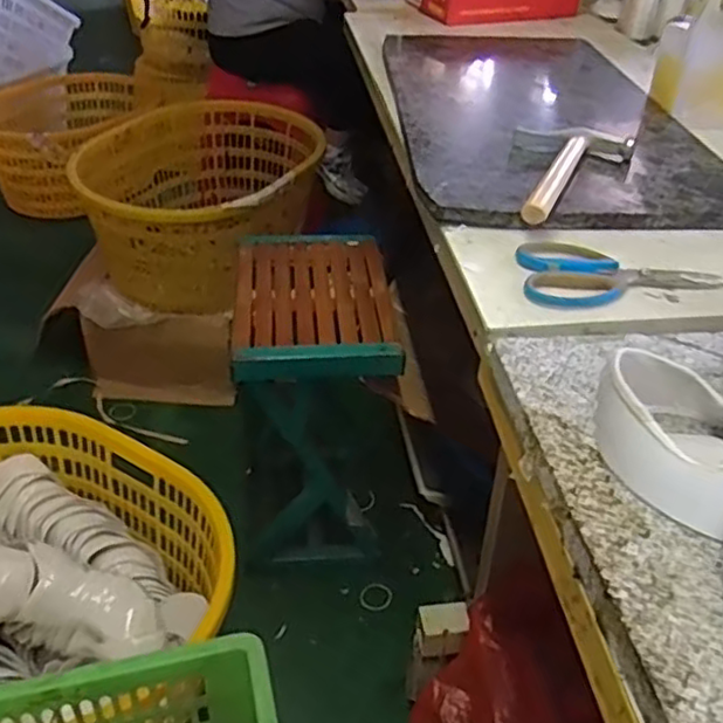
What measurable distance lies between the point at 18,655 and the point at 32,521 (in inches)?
7.95

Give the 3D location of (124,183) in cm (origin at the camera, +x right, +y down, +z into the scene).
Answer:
(-60.9, -45.9, 194.4)

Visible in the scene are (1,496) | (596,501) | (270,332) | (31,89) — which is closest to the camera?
(596,501)

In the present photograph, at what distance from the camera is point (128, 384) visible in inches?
68.89

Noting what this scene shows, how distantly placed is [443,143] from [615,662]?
0.683 metres

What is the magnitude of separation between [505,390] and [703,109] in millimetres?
690

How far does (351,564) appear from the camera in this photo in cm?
134.2

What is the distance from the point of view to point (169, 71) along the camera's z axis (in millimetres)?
2488

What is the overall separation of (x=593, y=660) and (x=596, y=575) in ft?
0.159

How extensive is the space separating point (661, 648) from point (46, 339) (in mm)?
1657

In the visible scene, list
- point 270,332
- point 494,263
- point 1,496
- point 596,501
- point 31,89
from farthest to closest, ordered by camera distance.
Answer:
point 31,89 > point 1,496 > point 270,332 > point 494,263 > point 596,501

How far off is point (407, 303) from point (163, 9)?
1.473m

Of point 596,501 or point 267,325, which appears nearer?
point 596,501

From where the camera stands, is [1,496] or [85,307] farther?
[85,307]

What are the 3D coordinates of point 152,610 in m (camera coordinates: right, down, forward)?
(-0.295, 0.351, 1.066)

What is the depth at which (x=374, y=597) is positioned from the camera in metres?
1.311

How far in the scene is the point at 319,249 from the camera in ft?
4.153

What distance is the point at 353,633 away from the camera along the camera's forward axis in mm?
1277

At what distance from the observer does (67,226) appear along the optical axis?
234.7 centimetres

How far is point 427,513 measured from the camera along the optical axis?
145.1 cm

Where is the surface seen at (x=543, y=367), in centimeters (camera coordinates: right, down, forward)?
(14.0, 0.5, 58.0)

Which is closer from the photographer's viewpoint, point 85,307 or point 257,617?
point 257,617

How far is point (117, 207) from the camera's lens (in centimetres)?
161.0
